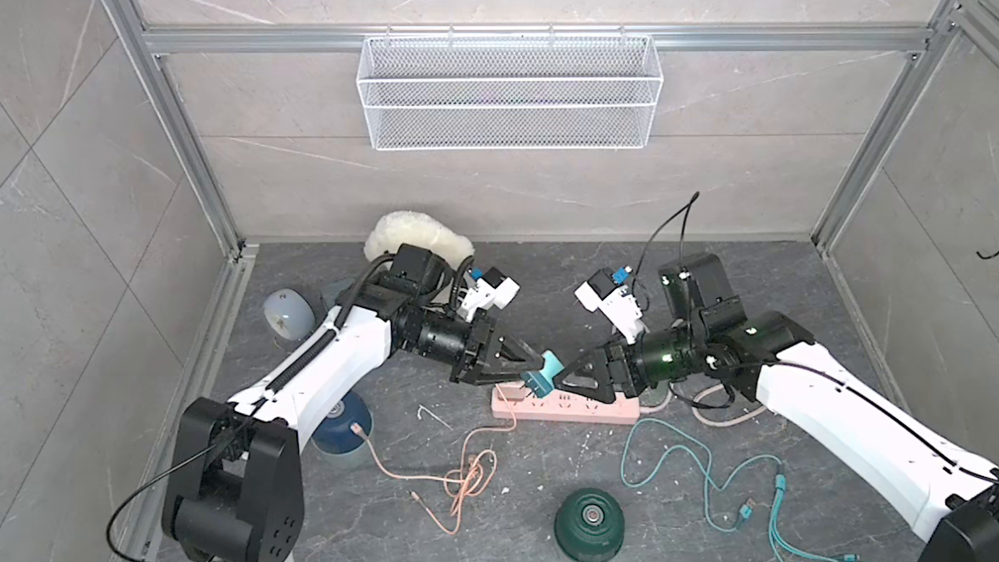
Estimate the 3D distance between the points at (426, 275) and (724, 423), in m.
0.55
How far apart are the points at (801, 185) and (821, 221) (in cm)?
11.2
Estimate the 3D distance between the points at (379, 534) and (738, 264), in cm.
81.5
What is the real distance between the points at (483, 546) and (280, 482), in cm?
46.2
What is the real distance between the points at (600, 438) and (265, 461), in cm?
60.6
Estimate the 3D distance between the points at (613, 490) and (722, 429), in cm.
20.6
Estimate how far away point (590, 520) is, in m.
0.77
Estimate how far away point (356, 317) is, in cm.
63.1
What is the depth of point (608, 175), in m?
1.16
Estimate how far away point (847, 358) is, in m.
1.06
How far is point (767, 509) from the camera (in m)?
0.89
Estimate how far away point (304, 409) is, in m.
0.52
